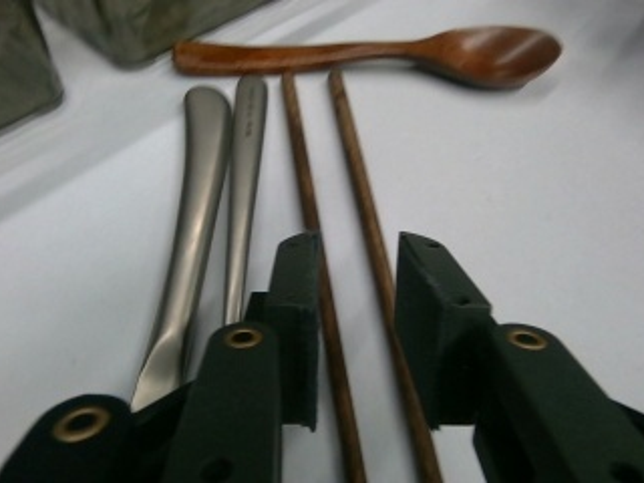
- Which object, the spot at pixel (387, 206) or the spot at pixel (479, 81), has more distance to the camera? Reply in plain English.
- Farther: the spot at pixel (479, 81)
- distance camera the spot at pixel (335, 254)
Reply in plain English.
- Roughly 151 millimetres.
- How far away does the spot at pixel (216, 101) sit from the point where this was shot? Reply in plain English.
- Approximately 172 millimetres.
- does the camera sit more than 200 millimetres from the spot at pixel (622, 333)
Return a boolean.
- False
- Is the spot at pixel (337, 294) nearer than 300 millimetres to the camera or not? Return a boolean.
- True
- Can you tell how far the spot at pixel (11, 176) is from the camera? Reply in plain English.
- Estimated at 146 millimetres.
